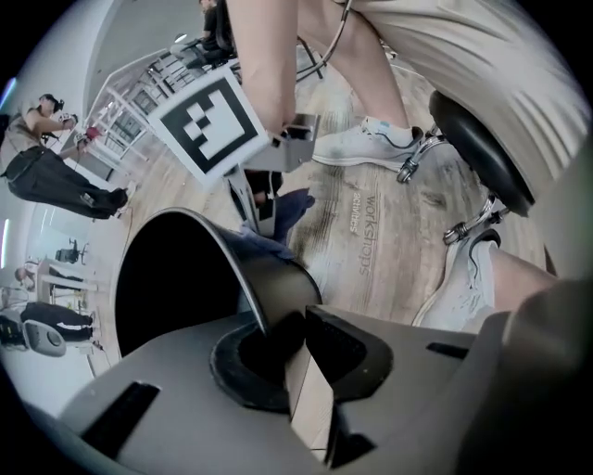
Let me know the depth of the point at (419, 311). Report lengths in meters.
0.230 meters.
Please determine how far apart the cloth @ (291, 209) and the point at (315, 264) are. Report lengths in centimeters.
15.4 centimeters.
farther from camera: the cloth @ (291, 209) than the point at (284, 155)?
Yes.
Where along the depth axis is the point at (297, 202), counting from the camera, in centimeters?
21.9 centimeters.
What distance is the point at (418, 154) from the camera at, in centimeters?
25.5 centimeters.
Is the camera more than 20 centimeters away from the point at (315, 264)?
Yes.
